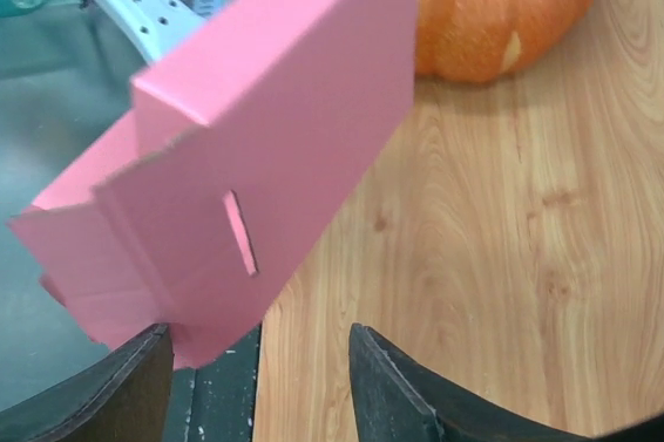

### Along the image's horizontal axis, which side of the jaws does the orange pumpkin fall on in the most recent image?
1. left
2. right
2

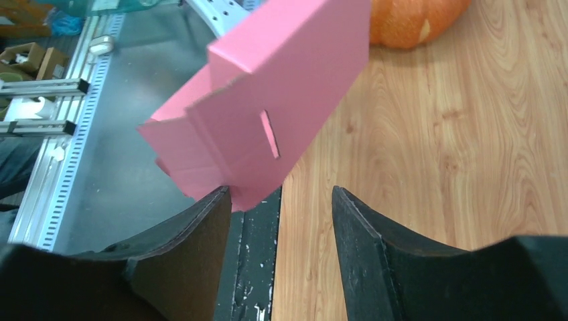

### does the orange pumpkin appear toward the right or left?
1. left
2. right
2

